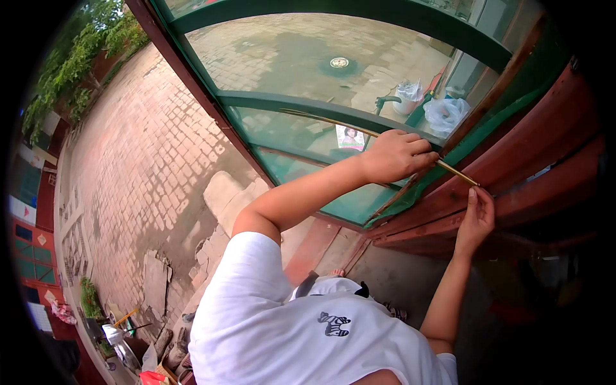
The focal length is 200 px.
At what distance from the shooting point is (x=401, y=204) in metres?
0.552

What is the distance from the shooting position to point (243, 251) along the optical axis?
0.792 ft

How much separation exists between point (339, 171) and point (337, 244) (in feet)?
4.137

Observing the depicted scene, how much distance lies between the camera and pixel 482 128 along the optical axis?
0.562 feet

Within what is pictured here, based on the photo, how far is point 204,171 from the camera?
7.240ft

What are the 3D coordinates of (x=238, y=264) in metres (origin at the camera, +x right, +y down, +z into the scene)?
(-0.087, 0.080, 0.220)

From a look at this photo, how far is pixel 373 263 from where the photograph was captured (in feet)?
4.692

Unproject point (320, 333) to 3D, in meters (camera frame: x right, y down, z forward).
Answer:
(0.012, 0.152, 0.186)

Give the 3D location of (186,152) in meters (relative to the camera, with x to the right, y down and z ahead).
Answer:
(-1.779, -0.677, 2.381)

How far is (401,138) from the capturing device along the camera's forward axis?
268 mm

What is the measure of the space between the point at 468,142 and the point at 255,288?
34.4cm

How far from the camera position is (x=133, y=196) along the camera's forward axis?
2.452 meters

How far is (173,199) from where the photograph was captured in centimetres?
221.2

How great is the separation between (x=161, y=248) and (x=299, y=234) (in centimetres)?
201.7

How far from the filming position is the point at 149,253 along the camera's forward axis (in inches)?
81.08
